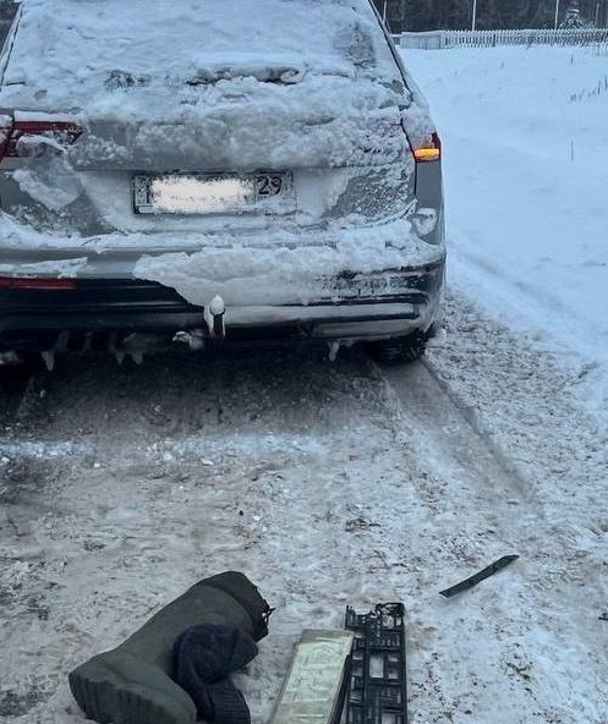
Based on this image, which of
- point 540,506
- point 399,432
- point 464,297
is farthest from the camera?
point 464,297

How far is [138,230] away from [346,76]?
39.3 inches

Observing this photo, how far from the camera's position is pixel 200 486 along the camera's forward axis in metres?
3.17

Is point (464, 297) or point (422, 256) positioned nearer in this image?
point (422, 256)

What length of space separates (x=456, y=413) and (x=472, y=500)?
75 cm

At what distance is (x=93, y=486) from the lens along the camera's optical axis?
315 cm

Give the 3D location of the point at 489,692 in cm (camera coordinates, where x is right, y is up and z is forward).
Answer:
(43, -76, 220)

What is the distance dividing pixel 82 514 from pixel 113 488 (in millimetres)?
200

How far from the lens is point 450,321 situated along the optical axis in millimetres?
5002

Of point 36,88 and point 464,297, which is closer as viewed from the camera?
point 36,88

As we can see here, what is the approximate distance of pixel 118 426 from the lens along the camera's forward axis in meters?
3.66

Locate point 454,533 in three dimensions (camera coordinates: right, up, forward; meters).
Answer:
(0.46, -0.52, 2.87)

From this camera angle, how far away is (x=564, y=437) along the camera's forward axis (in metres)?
3.55

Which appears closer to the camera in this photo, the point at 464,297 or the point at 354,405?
the point at 354,405

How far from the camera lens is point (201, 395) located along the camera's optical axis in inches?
156

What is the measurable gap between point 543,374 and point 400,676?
7.29 ft

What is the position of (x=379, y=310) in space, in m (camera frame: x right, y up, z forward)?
(0.28, 0.19, 3.47)

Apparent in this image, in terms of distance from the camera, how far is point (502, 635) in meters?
2.41

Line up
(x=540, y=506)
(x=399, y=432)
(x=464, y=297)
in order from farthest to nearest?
(x=464, y=297) → (x=399, y=432) → (x=540, y=506)

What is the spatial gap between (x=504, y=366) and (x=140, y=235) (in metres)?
1.89

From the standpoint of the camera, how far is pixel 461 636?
2.40 metres

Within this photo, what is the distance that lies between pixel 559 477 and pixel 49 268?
1.90m

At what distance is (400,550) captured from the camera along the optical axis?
9.11 feet
